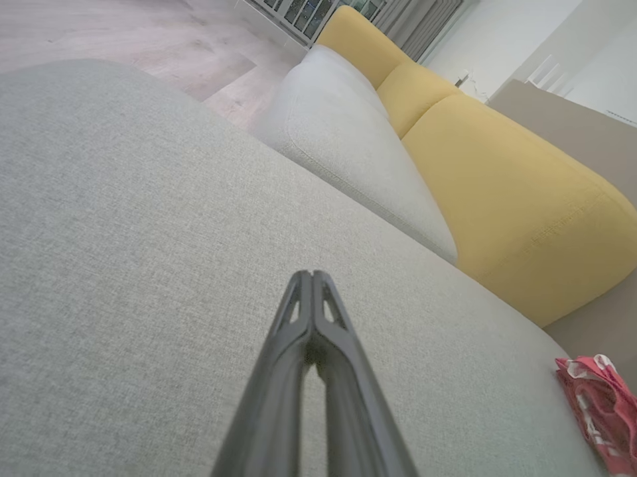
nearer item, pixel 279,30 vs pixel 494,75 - Pixel 494,75
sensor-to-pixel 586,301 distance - 0.81 m
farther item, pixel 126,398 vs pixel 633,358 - Pixel 633,358
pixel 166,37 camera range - 1.46 m
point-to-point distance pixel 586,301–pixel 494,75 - 1.46 m
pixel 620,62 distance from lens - 1.44 m
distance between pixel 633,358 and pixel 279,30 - 3.28 m
